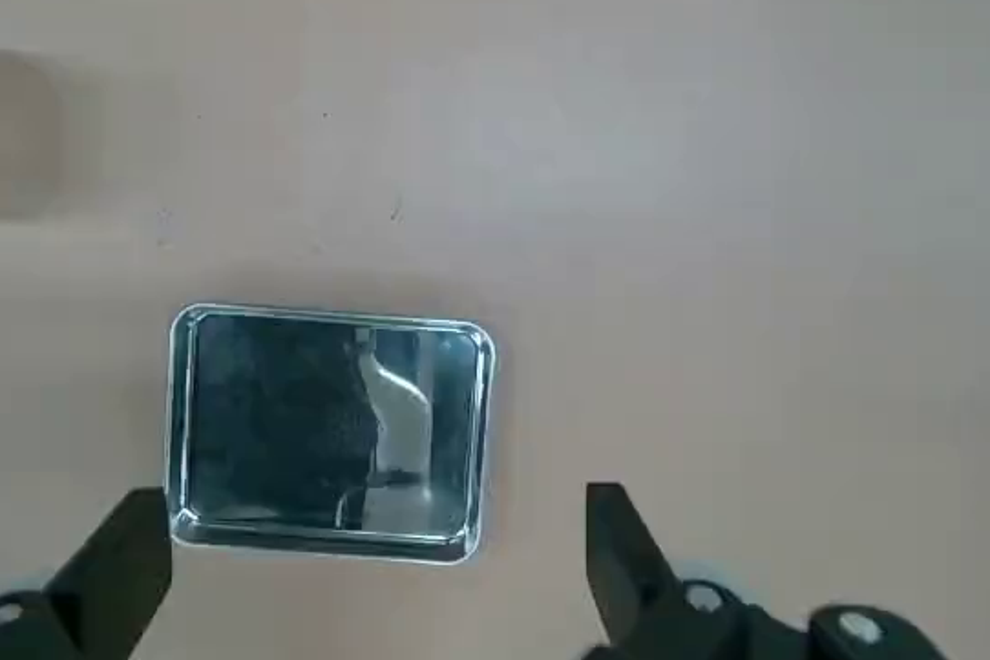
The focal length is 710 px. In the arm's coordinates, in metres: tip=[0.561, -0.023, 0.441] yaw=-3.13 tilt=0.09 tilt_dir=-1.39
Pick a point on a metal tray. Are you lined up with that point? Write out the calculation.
Metal tray: at (329, 430)
Where the gripper would land: (422, 292)
Gap right in the image ≈ -0.077 m
Gap up in the image ≈ -0.113 m
Image right, in the arm's axes = (cos(yaw), sin(yaw)) = (cos(-3.13), sin(-3.13)) = (-1.000, -0.012)
Image up, in the arm's axes = (-sin(yaw), cos(yaw)) = (0.012, -1.000)
Move = gap right × image right + gap up × image up = -0.077 × (-1.000, -0.012) + (-0.113) × (0.012, -1.000) = (0.076, 0.114) m
New position = tip + move = (0.561, -0.023) + (0.076, 0.114) = (0.637, 0.091) m
Distance to move = √(0.076² + 0.114²) = 0.137 m
Lined up (within 0.02 m)? 0.137 ≥ 0.02, so no
